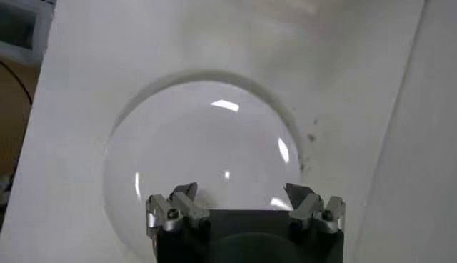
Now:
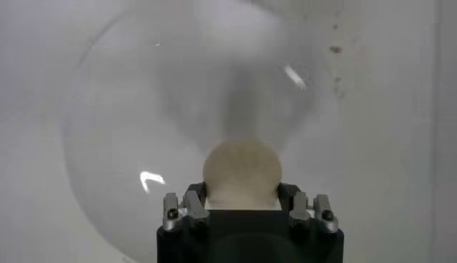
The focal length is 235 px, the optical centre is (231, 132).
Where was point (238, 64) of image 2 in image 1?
[241, 133]
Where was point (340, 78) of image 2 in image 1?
[309, 158]
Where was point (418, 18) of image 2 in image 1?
[374, 129]
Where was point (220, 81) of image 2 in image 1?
[226, 141]
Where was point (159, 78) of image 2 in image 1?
[185, 130]
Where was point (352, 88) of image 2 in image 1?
[316, 166]
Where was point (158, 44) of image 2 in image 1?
[190, 108]
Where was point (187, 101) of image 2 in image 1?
[199, 149]
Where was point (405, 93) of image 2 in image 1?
[352, 178]
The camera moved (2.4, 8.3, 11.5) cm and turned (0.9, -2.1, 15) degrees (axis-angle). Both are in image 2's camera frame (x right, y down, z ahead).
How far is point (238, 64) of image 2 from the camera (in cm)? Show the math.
Same point in image 1: (241, 133)
Lens distortion: small
Without the rotation = (241, 133) rotated by (-0.9, 2.1, -15) degrees = (250, 133)
Shift in y = 133 - 64 = 69 px
Pixels from centre = 133 - 132 = 1 px
Depth = (focal length * move down - pixels from centre * move ahead) / shift = (235 * 8.3 - 1 * 11.5) / 69 = (1950.5 - 11.5) / 69 = 1939 / 69 = 28.1 cm
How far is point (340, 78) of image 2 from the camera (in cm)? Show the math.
Same point in image 1: (309, 158)
Lens distortion: small
Without the rotation = (309, 158) rotated by (-0.9, 2.1, -15) degrees = (323, 140)
Shift in y = 140 - 78 = 62 px
Pixels from centre = 140 - 132 = 8 px
Depth = (focal length * move down - pixels from centre * move ahead) / shift = (235 * 8.3 - 8 * 11.5) / 62 = (1950.5 - 92) / 62 = 1858.5 / 62 = 30.0 cm
